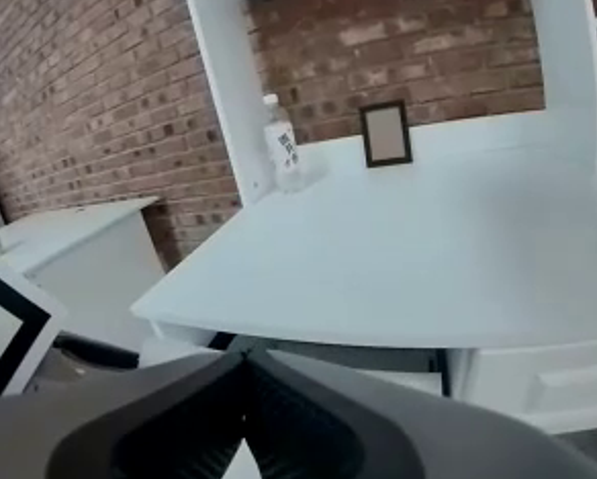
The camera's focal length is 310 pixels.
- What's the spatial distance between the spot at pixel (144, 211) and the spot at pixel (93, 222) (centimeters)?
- About 26.6 cm, straight-line.
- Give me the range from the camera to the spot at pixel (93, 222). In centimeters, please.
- 91.7 cm.
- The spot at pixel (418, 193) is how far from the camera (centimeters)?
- About 53.9 cm from the camera.
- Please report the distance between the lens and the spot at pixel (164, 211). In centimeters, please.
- The camera is 113.3 cm from the spot at pixel (164, 211).
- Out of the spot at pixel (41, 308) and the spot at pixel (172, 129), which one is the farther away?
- Probably the spot at pixel (172, 129).
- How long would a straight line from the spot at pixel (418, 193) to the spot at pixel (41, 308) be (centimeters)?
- I get 55.4 cm.
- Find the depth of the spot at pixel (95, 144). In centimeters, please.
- I'd say 107.6 cm.
